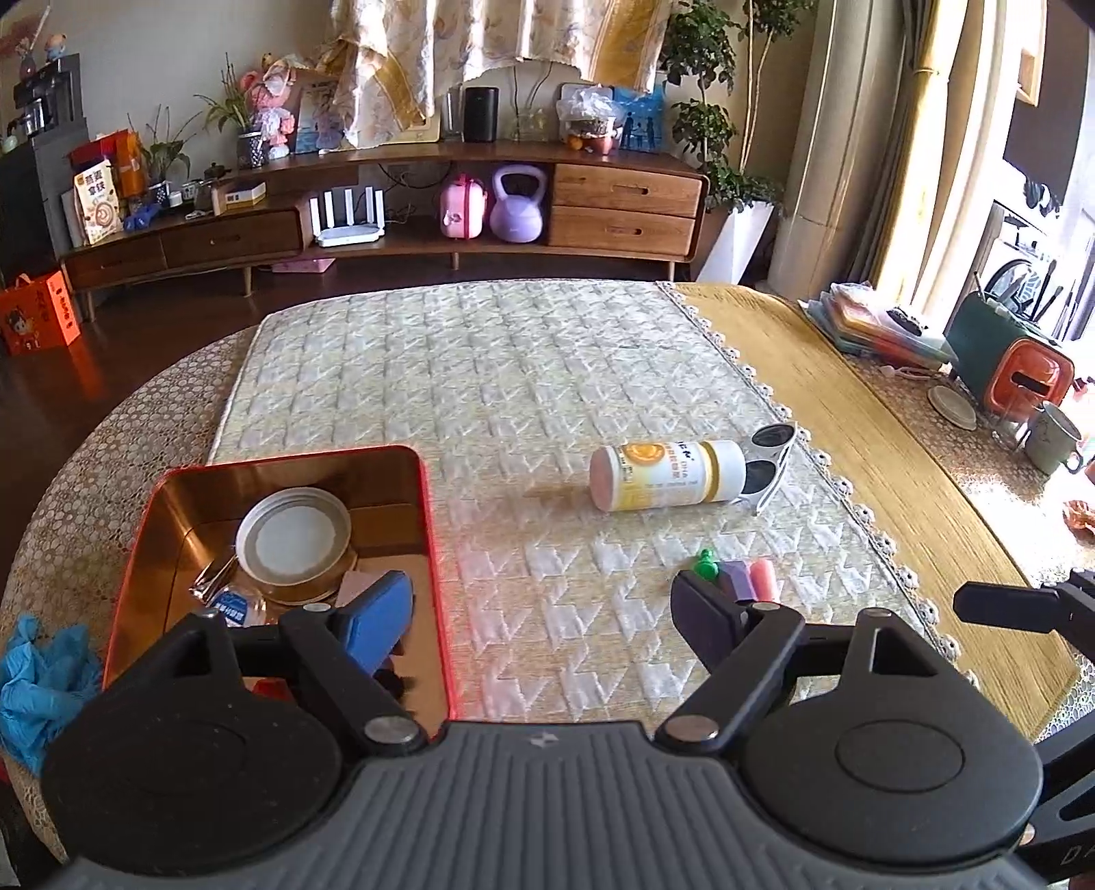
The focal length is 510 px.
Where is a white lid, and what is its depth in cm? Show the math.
Position in the image: (727, 452)
Edge pixels: (725, 440), (730, 499)
Size in pixels = √((730 - 725)² + (499 - 440)²) = 59 px
True size ≈ 4.2 cm
Depth = focal length · true size / size in pixels = 510 · 4.2 / 59 = 36.3 cm
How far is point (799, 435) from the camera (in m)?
0.439
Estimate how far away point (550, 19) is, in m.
1.215
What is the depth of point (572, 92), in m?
1.456
